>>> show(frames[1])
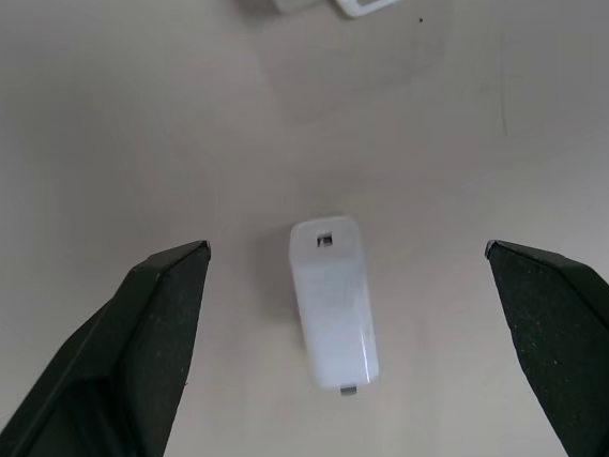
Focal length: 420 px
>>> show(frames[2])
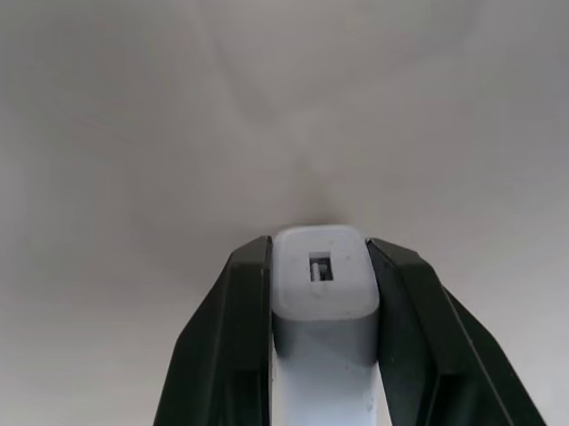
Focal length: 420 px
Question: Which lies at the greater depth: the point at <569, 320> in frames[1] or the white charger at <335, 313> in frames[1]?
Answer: The white charger at <335, 313> in frames[1]

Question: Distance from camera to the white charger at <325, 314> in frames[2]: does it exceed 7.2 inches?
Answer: No

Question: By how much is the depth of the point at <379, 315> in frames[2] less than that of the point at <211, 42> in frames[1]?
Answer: 1.6 inches

